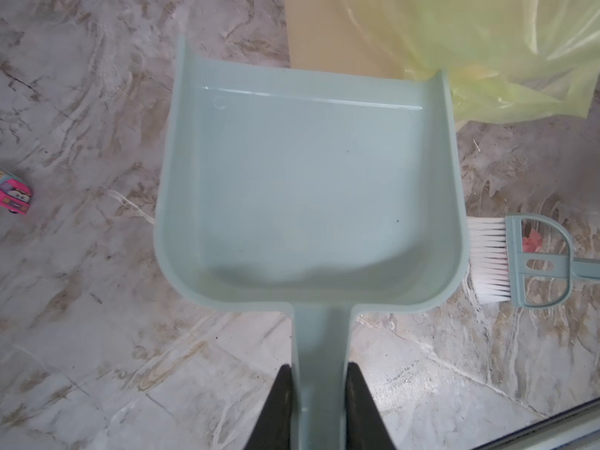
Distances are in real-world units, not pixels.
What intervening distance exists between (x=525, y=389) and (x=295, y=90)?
1.217ft

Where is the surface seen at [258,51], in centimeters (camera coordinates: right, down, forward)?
(-5.6, -22.1, 36.2)

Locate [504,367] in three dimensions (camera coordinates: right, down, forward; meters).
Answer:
(0.233, 0.151, 0.265)

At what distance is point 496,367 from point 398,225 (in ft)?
0.893

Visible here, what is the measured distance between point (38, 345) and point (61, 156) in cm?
20.0

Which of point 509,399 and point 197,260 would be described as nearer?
point 197,260

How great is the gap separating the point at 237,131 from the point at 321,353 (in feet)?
0.330

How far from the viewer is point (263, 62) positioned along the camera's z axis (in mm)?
358

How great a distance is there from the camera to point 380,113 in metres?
0.132

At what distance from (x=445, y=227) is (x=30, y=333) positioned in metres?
0.403

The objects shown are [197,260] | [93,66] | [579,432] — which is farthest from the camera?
[93,66]

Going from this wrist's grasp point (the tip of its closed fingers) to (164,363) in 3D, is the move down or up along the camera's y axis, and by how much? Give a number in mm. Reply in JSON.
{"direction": "down", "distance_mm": 83}

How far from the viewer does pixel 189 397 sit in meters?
0.264

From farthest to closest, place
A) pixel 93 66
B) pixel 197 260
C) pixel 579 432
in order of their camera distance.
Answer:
pixel 93 66 > pixel 579 432 > pixel 197 260

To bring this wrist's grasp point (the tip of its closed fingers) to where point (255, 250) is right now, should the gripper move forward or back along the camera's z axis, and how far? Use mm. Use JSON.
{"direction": "forward", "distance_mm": 26}

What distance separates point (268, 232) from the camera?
0.390ft

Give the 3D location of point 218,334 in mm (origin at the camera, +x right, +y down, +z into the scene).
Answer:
(-89, 113, 278)

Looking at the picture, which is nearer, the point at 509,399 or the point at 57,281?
the point at 509,399

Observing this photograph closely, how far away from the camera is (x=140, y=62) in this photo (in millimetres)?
358

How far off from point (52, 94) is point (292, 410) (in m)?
0.456

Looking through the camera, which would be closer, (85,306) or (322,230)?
(322,230)

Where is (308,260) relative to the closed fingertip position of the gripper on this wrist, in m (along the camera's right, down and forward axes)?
(-0.001, -0.040, 0.026)

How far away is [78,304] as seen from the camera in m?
0.287

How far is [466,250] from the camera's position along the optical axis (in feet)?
0.319

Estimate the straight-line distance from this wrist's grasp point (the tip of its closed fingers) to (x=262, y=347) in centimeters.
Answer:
20.1

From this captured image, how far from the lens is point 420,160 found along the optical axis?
0.127 m

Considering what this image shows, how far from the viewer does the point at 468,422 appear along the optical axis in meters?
0.253
